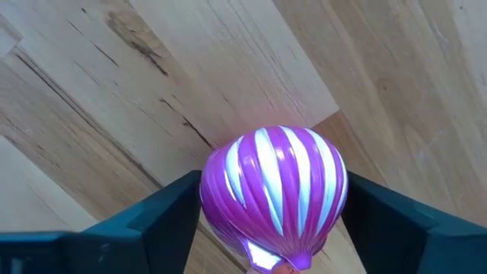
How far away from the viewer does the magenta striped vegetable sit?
7.1 centimeters
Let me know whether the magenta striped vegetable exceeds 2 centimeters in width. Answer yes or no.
Yes
